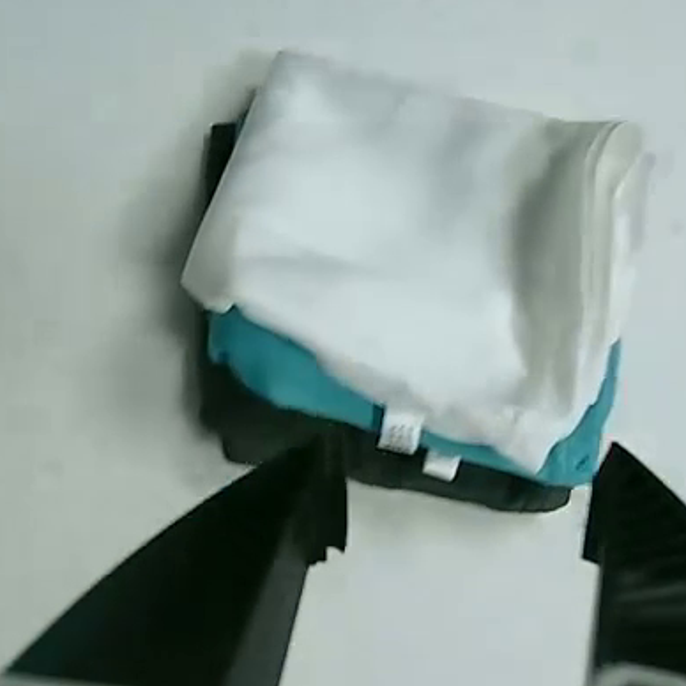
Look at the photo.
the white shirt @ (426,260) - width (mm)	162
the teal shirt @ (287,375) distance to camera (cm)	28.2
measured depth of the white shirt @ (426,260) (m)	0.297
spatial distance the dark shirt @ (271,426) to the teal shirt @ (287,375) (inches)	1.1
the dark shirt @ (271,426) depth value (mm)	301
